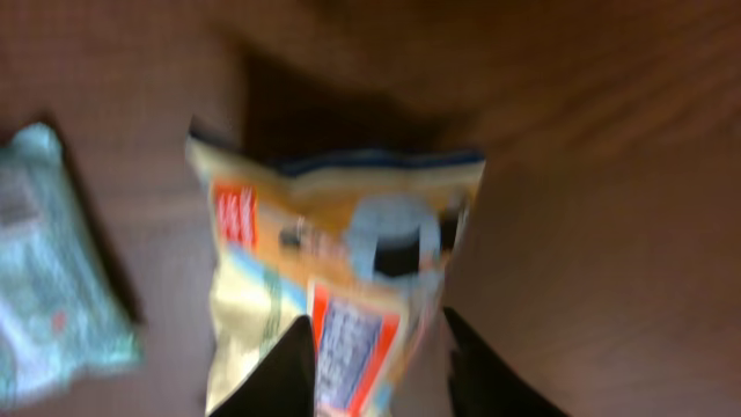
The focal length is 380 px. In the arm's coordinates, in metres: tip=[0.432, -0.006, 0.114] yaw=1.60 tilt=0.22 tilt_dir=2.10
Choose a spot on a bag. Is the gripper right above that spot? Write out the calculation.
Bag: pixel (336, 266)
Going straight down, the gripper lands at: (344, 269)
Offset right in the image ~ -0.003 m
Offset up in the image ~ 0.000 m
Image right, in the arm's axes = (cos(yaw), sin(yaw)) = (cos(1.60), sin(1.60)) = (-0.029, 1.000)
Image up, in the arm's axes = (-sin(yaw), cos(yaw)) = (-1.000, -0.029)
Move = offset right * image right + offset up * image up = -0.003 * (-0.029, 1.000) + 0.000 * (-1.000, -0.029) = (0.000, -0.003) m
New position = tip + move = (0.432, -0.006) + (0.000, -0.003) = (0.432, -0.009) m
Length of the move = sqrt(0.000**2 + (-0.003)**2) = 0.003 m
Lined up (within 0.02 m)? 0.003 < 0.02, so yes
